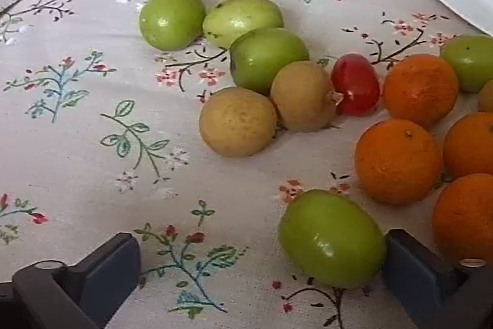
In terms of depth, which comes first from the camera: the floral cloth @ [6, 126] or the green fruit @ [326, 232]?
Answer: the green fruit
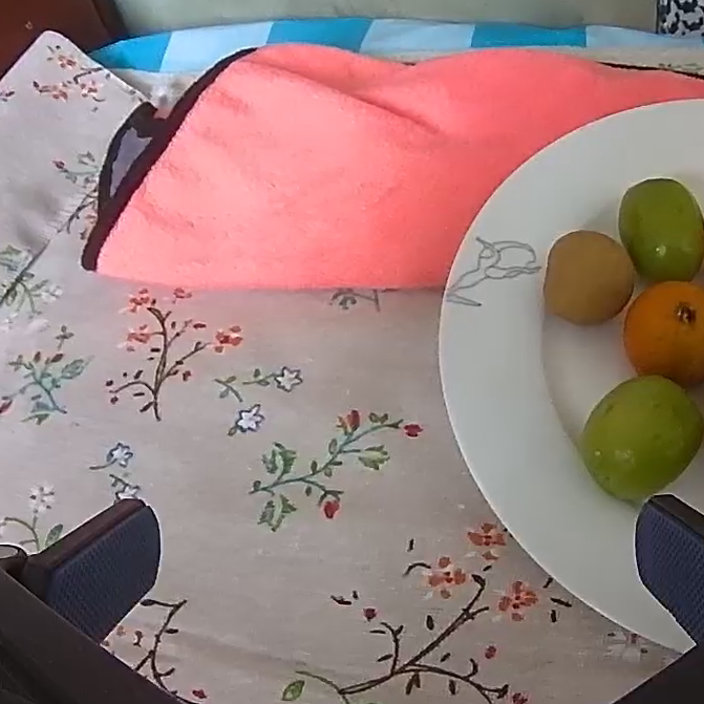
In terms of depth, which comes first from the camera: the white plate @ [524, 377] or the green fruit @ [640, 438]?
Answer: the green fruit
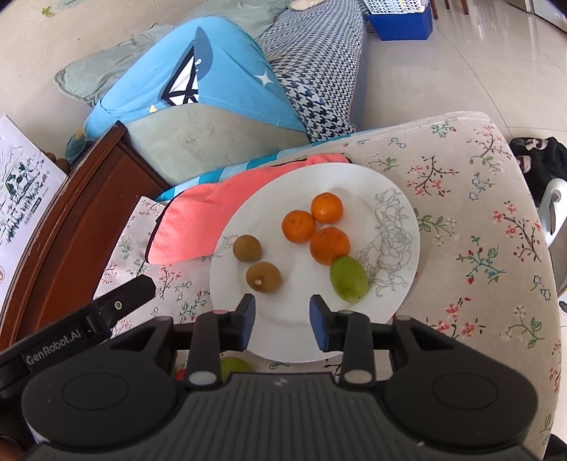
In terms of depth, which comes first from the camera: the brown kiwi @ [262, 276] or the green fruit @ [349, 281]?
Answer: the green fruit
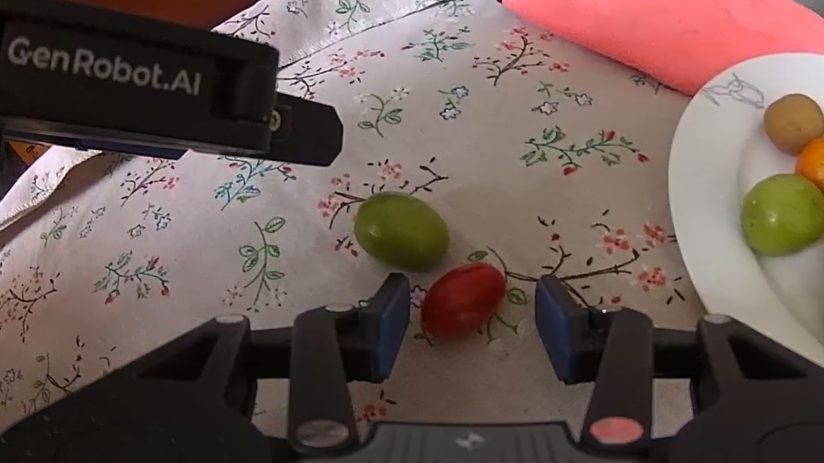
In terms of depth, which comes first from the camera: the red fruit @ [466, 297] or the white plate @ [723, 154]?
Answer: the red fruit
